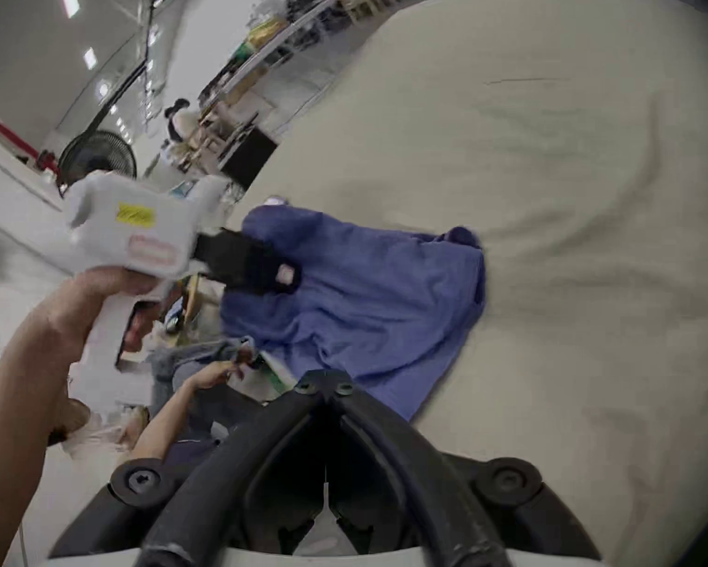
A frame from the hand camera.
What's the camera depth reading for the spot at (107, 210) in inches? No need to be exact. Number only.
=> 5
Compute the depth of the spot at (354, 179) in camera coordinates. (Unit: inches) No need to be exact. Number only.
=> 16
Ranking the spot at (478, 123) and the spot at (474, 54) by distance from the camera, which comes out farther?
=> spot at (474, 54)
How far from the camera would you say the spot at (314, 179) is in inches? No need to be exact. Number only.
=> 19
Which one is closer up, the spot at (267, 145) or the spot at (530, 166)?
=> spot at (530, 166)
